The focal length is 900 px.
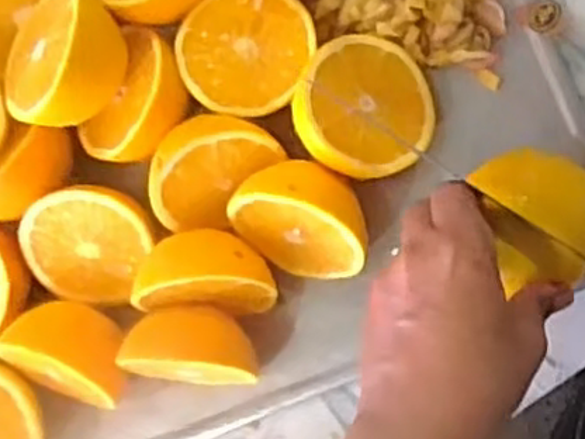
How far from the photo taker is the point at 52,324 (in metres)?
0.542

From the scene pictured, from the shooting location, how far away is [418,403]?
358mm

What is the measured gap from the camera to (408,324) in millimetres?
370

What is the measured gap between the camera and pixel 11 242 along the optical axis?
1.792 feet

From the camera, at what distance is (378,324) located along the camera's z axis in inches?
15.16

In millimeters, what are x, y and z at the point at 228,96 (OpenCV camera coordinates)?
(-32, -66, 496)

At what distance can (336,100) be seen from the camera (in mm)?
458

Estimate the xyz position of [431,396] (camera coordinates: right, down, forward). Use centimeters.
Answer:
(5.6, 7.0, 35.7)

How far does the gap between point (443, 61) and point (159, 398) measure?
0.272m

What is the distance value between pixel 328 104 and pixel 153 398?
0.233 metres

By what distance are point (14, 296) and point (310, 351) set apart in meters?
0.170

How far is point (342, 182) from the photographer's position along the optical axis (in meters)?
0.472

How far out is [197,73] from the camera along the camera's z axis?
0.497 meters

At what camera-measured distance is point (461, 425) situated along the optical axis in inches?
14.08

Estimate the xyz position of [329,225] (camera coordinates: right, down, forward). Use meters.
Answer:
(0.021, 0.003, 0.471)

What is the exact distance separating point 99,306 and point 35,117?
112 mm
